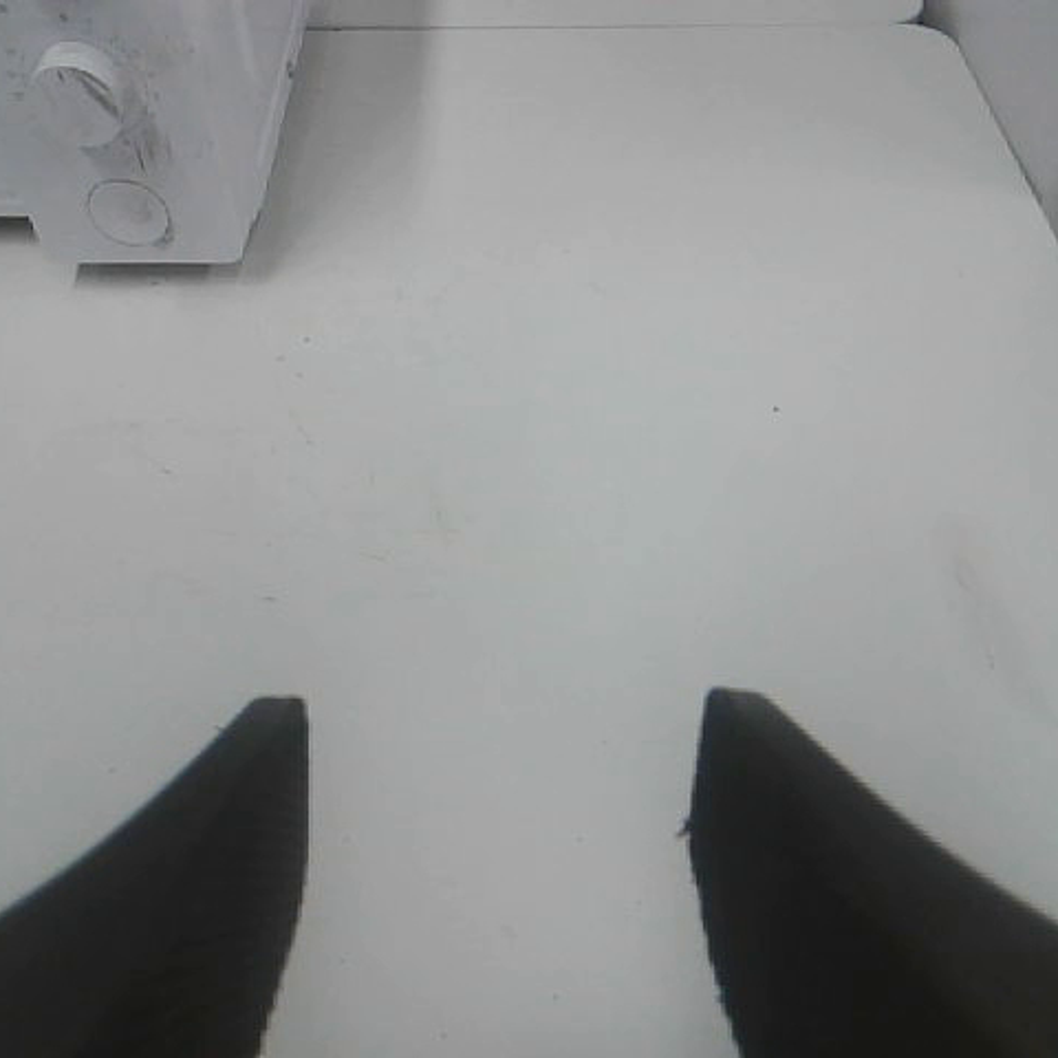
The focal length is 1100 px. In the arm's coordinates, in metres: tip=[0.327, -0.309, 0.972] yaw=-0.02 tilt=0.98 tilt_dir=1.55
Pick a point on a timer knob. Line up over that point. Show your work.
Timer knob: pixel (84, 91)
Going straight down, the gripper lands: below the picture
Offset right in the picture ≈ -0.156 m
Offset up in the picture ≈ 0.335 m
Picture right, in the arm's axes = (cos(yaw), sin(yaw)) = (cos(-0.02), sin(-0.02)) = (1.000, -0.020)
Picture up, in the arm's axes = (-sin(yaw), cos(yaw)) = (0.020, 1.000)
Move = offset right * picture right + offset up * picture up = -0.156 * (1.000, -0.020) + 0.335 * (0.020, 1.000) = (-0.149, 0.338) m
New position = tip + move = (0.327, -0.309) + (-0.149, 0.338) = (0.178, 0.029) m
Distance to move = sqrt((-0.149)^2 + 0.338^2) = 0.369 m
Lined up before the move (within 0.02 m)? 0.369 >= 0.02, so no
